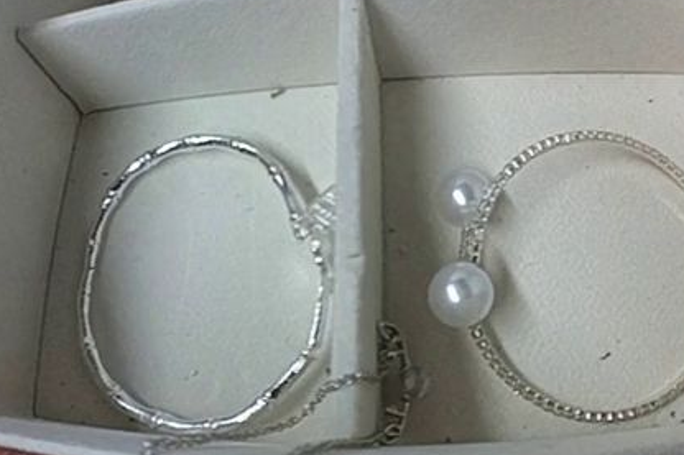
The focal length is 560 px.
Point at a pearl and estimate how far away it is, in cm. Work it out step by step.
Position in the image: (459, 288)
Edge pixels: (428, 294), (494, 294)
Size in the image = 494 - 428 = 66 px
Real size ~ 1.3 cm
Distance from the camera = focal length * real size / size in the image = 560 * 1.3 / 66 = 11.0 cm
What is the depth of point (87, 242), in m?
0.130
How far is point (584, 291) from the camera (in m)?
0.102
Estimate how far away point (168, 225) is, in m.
0.127
